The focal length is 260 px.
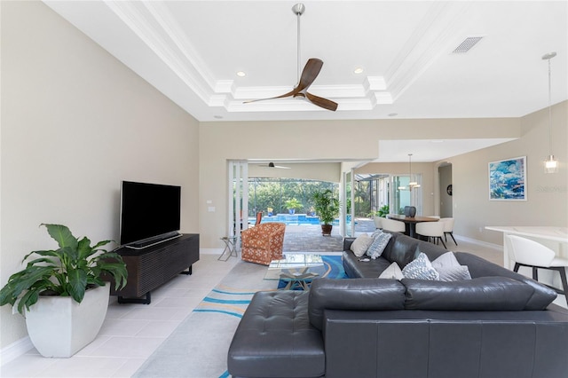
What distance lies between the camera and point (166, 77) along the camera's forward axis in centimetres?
372

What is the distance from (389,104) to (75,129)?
466 centimetres

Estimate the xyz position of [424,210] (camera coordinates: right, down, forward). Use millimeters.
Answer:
(4922, 761, 9008)

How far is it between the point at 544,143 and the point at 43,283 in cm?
778

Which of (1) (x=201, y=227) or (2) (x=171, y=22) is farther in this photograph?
(1) (x=201, y=227)

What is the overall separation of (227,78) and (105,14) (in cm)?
209

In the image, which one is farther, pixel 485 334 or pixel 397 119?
pixel 397 119

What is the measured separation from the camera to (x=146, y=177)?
153 inches

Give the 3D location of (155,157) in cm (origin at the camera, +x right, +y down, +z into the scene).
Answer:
(-206, -51, 413)

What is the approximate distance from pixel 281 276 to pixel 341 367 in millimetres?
1735

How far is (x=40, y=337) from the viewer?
2076 millimetres

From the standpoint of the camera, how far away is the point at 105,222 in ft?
10.3

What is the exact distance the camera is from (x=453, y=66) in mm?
3434

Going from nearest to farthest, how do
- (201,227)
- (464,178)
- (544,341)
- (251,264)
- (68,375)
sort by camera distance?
(544,341)
(68,375)
(251,264)
(201,227)
(464,178)

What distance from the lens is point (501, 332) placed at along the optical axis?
1492mm

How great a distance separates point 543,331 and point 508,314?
0.56ft

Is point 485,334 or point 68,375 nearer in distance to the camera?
point 485,334

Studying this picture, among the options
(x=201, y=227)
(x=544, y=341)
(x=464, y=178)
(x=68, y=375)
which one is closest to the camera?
(x=544, y=341)

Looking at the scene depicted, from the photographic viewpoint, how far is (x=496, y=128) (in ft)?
18.3

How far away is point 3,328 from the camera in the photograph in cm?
208

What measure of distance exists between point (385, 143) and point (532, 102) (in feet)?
8.42

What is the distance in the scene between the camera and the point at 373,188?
11.5 m

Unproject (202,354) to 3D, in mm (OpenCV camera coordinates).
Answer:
(-690, 1406, 2188)
